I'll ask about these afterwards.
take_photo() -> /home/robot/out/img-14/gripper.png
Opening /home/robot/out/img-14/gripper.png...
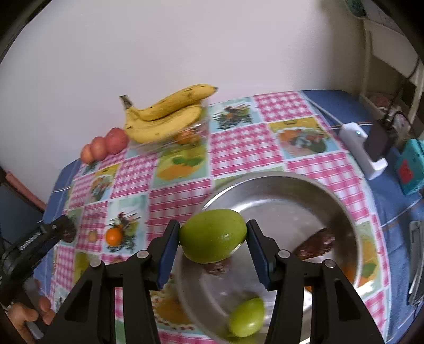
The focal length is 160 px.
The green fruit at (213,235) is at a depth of 10 cm.
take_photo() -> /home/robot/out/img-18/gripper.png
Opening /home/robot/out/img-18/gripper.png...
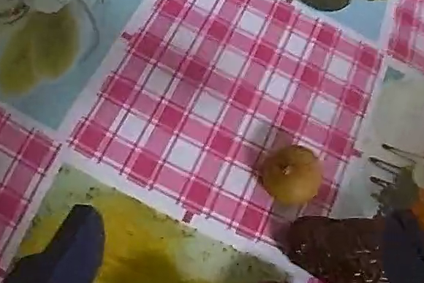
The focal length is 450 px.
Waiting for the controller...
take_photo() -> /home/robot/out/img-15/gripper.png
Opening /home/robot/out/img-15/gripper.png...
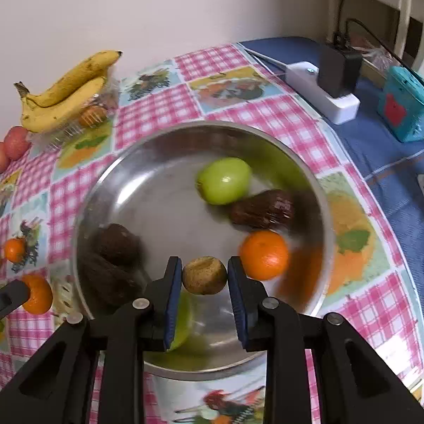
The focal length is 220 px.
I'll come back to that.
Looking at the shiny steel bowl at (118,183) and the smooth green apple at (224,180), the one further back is the shiny steel bowl.
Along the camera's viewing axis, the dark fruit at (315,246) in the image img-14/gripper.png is 15 cm out.
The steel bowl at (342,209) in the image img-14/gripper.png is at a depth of 15 cm.
